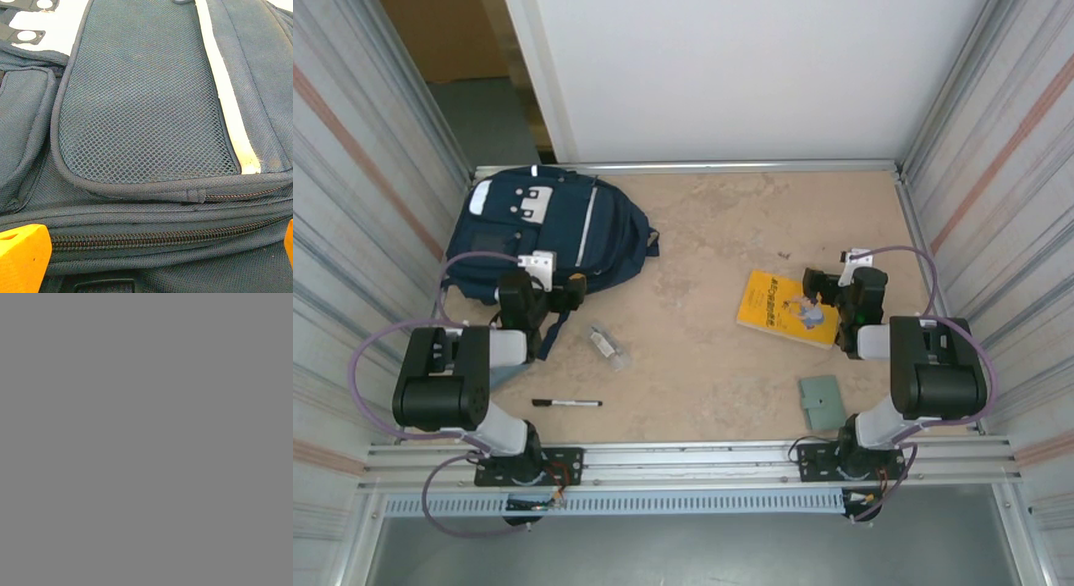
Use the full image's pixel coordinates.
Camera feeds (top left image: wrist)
What do the fingertips have to move, sideways, up/down and forward/back, to reach the student bag at (153, 110)? Use mm. Roughly is fine. 6mm left; 29mm up; 65mm forward
Hey, is the hand aimed at the shut zipper at (165, 234) to within about 8mm? no
Depth of the shut zipper at (165, 234) from the viewer? Use mm. Roughly is fine. about 116mm
